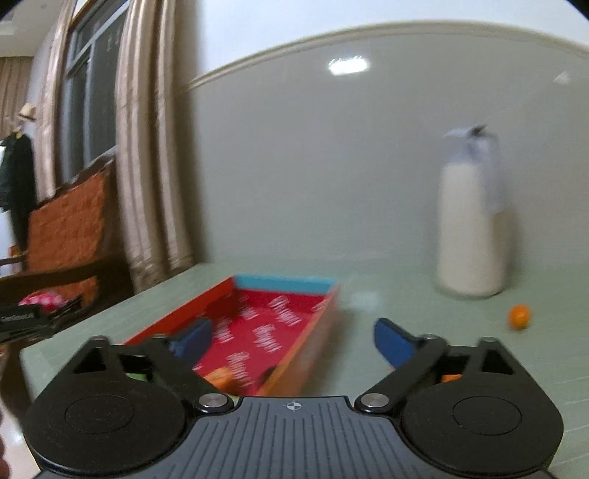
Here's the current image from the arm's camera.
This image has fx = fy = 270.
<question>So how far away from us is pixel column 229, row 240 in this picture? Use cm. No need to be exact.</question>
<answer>73 centimetres</answer>
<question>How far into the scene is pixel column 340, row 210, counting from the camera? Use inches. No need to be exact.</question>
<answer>23 inches</answer>
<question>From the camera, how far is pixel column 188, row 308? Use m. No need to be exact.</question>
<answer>0.33 metres</answer>
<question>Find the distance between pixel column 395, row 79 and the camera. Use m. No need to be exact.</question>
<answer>0.46 metres</answer>
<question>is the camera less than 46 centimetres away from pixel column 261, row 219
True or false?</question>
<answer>false</answer>
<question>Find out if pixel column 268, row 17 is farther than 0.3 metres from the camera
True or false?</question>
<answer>true</answer>
